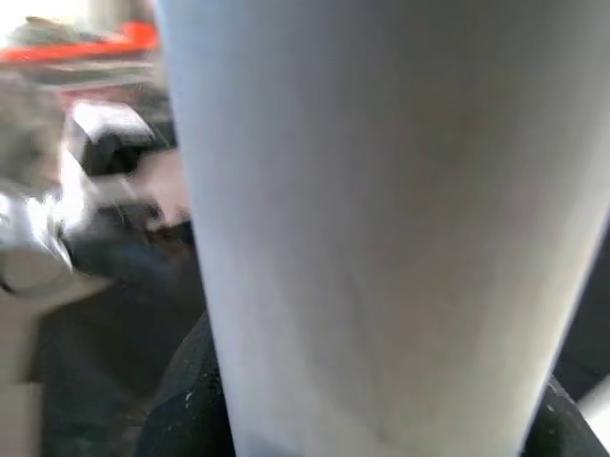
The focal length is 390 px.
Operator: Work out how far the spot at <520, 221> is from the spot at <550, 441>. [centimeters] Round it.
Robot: approximately 4 centimeters
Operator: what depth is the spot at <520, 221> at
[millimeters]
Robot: approximately 49 millimeters
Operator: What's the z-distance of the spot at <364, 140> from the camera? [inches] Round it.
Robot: approximately 2 inches
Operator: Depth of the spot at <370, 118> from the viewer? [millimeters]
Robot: approximately 45 millimeters
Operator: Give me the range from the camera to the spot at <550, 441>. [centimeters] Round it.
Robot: approximately 6 centimeters
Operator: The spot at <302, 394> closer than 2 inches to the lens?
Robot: no
